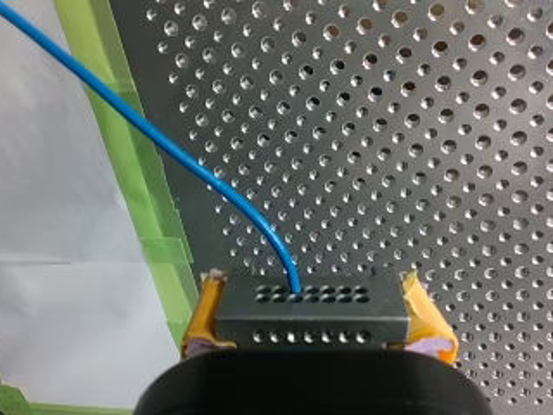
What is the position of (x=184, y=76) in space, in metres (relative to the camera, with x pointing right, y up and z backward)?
(-0.061, 0.086, -0.350)

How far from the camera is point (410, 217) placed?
36.1cm

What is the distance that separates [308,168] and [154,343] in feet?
0.836

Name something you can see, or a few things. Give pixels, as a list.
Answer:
- blue cable (184, 159)
- black connector (313, 306)

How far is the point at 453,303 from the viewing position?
0.383 m

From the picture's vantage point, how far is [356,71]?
0.317m

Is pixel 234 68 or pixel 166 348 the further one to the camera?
pixel 166 348

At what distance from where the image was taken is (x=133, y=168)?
0.400m

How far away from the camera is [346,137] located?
13.37 inches

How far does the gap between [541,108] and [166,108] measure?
23.9cm

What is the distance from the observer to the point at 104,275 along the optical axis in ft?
1.564

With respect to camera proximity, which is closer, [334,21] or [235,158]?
[334,21]

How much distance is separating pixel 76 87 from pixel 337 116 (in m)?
0.188

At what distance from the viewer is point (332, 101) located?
33.0cm

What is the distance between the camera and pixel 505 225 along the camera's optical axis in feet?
1.115

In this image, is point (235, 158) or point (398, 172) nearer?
point (398, 172)

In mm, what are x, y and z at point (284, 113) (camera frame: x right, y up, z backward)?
(5, 62, -345)

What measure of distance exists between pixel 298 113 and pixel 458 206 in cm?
12.4
